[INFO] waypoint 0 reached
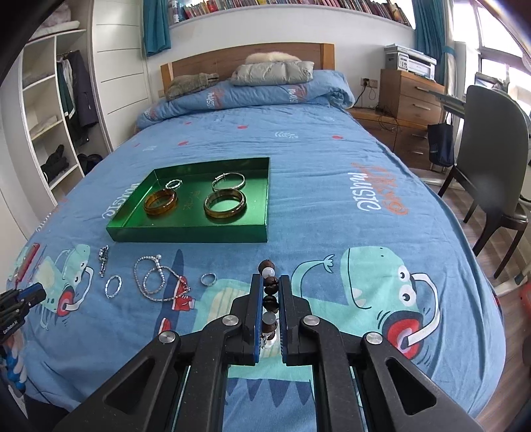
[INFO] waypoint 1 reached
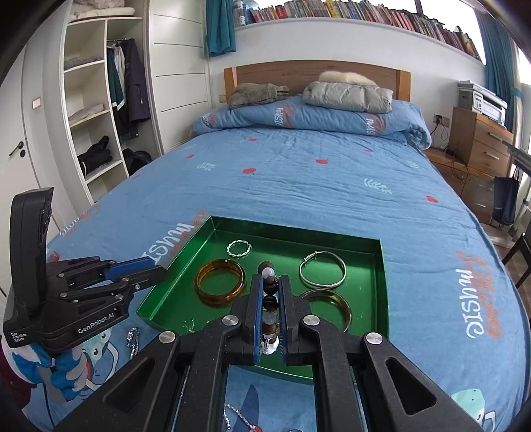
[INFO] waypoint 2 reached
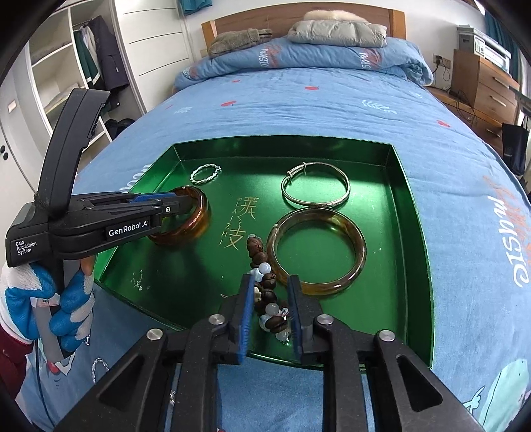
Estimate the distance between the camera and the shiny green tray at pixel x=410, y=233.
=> The estimated depth of the shiny green tray at pixel x=410, y=233 from the camera is 13.4 cm.
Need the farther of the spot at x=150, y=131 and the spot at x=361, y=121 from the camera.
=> Ranking the spot at x=150, y=131 and the spot at x=361, y=121 by depth, the farther comes out as the spot at x=150, y=131.
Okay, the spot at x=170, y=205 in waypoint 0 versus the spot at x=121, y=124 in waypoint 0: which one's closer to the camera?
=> Checking the spot at x=170, y=205 in waypoint 0 against the spot at x=121, y=124 in waypoint 0, the one with less depth is the spot at x=170, y=205 in waypoint 0.
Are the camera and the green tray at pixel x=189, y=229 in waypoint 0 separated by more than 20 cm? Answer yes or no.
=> Yes
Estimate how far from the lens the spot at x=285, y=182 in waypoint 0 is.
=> Looking through the camera, the spot at x=285, y=182 in waypoint 0 is about 41.2 cm away.
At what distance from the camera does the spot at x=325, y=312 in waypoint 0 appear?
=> Along the camera's viewing axis, the spot at x=325, y=312 in waypoint 0 is 21.1 cm out.
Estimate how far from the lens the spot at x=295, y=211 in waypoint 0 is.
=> Seen from the camera, the spot at x=295, y=211 in waypoint 0 lies at a depth of 33.9 cm.
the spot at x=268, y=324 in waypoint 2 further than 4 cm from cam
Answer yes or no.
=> Yes
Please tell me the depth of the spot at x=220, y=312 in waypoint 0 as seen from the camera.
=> The z-distance from the camera to the spot at x=220, y=312 in waypoint 0 is 22.3 cm.
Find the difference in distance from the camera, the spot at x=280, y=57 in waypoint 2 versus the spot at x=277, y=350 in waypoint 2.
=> The range offset of the spot at x=280, y=57 in waypoint 2 beyond the spot at x=277, y=350 in waypoint 2 is 70.4 cm.
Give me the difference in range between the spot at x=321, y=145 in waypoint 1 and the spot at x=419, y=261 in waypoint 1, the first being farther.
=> The offset in depth of the spot at x=321, y=145 in waypoint 1 relative to the spot at x=419, y=261 in waypoint 1 is 55.3 cm.
